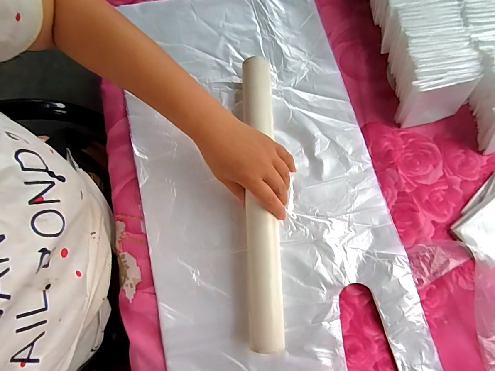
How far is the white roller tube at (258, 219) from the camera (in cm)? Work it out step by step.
Endpoints: (253, 56), (267, 352)
True size ≈ 37.1 cm
Size in the image = √((267 − 253)² + (352 − 56)²) = 296 px
Focal length ≈ 280 px
Distance = focal length × true size ÷ size in the image = 280 × 37.1 ÷ 296 = 35.1 cm
